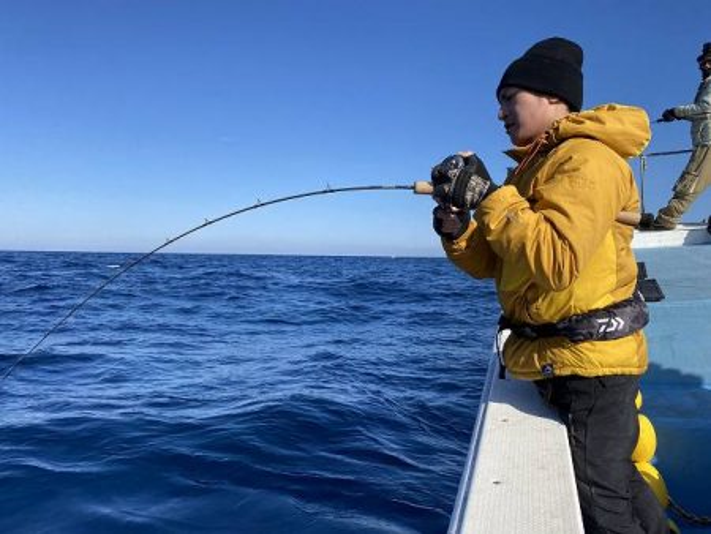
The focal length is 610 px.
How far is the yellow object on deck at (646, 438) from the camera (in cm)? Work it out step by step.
Edge pixels: (643, 413), (636, 463)
Real size ~ 22.2 cm
Size in the image = sqrt((643 - 636)**2 + (463 - 413)**2) = 50 px
Distance = focal length * real size / size in the image = 610 * 22.2 / 50 = 270.8 cm
